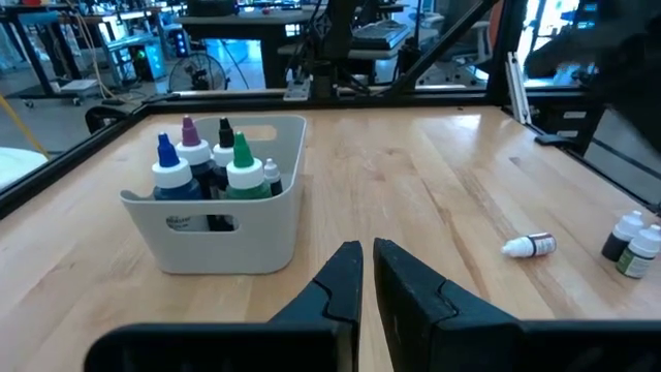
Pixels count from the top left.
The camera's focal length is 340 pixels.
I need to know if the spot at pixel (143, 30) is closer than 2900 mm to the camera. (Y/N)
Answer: N
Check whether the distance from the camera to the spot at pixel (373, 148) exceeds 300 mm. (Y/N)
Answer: Y
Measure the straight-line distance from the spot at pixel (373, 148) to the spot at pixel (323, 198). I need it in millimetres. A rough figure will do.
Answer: 164
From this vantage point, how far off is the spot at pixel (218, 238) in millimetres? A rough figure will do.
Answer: 267
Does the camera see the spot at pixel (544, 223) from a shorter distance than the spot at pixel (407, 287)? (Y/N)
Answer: N
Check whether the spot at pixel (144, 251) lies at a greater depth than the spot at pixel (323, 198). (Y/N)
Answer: N
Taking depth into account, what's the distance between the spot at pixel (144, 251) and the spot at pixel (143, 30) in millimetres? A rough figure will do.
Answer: 4630
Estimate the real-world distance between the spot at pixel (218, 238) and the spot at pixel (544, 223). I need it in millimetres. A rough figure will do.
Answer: 323
